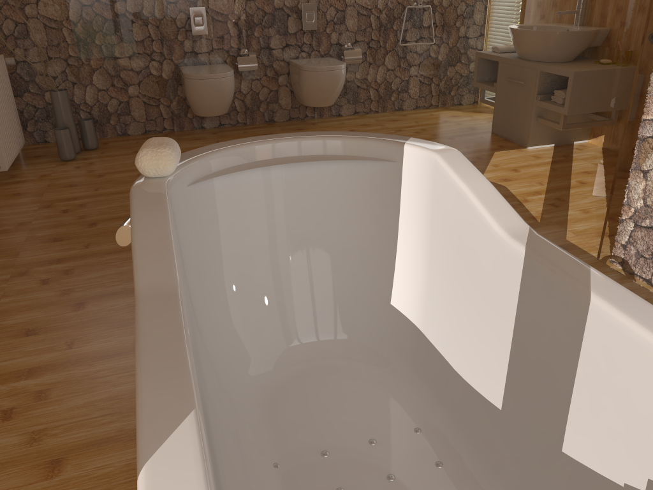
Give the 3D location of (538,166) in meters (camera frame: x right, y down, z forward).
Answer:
(1.36, -0.50, 3.62)

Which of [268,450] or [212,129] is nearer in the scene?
[268,450]

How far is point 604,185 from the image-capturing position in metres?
3.02

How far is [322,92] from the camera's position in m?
4.40

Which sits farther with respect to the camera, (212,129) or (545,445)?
(212,129)

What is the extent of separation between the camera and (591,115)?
13.0 ft

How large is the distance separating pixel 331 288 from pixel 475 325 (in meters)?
0.53

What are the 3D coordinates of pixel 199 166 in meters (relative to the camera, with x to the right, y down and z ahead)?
(-0.34, -0.21, 1.53)

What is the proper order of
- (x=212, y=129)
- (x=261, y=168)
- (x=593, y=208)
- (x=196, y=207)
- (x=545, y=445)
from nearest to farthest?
(x=545, y=445), (x=196, y=207), (x=261, y=168), (x=593, y=208), (x=212, y=129)

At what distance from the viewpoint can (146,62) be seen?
4.34 m

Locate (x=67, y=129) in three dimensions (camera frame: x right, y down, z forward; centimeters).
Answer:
(-177, -79, 386)

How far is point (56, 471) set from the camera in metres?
1.44

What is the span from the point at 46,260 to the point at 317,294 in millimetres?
1435

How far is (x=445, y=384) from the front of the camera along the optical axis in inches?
59.4

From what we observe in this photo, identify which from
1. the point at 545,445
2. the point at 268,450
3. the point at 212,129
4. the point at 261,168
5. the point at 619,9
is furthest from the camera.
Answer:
the point at 212,129

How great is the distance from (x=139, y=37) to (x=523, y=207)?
10.1 feet

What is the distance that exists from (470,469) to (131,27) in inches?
158

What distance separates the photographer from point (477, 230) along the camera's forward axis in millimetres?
1364

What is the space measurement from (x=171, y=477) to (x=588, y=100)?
3.63 m

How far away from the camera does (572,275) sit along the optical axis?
109 centimetres

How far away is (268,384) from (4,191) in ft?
8.49

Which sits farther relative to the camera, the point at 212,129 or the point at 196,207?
the point at 212,129

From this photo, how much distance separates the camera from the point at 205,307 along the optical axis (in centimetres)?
155
